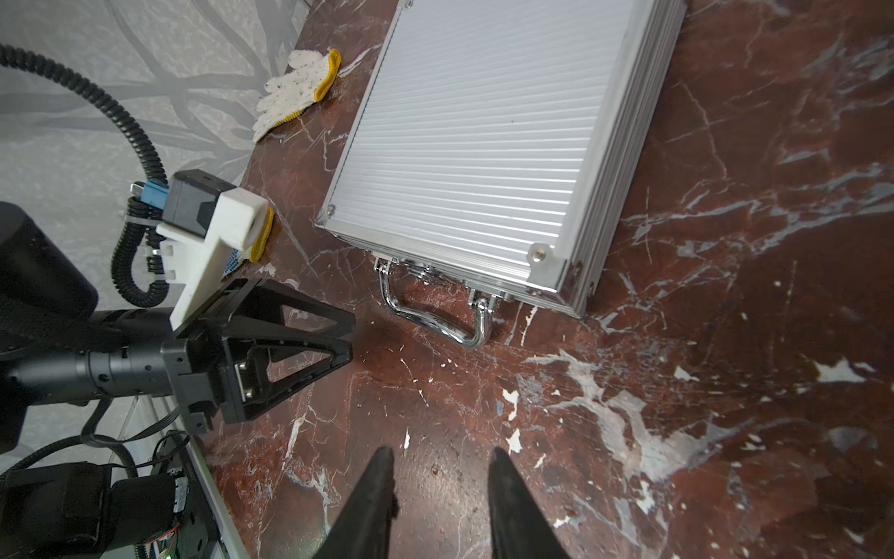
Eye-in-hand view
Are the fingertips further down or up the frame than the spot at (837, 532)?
Up.
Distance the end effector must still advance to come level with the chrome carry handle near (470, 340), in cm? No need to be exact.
11 cm.
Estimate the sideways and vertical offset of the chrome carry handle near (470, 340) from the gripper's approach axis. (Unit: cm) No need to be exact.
Right by 2 cm, then down by 4 cm.
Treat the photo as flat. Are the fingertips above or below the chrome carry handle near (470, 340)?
Below.
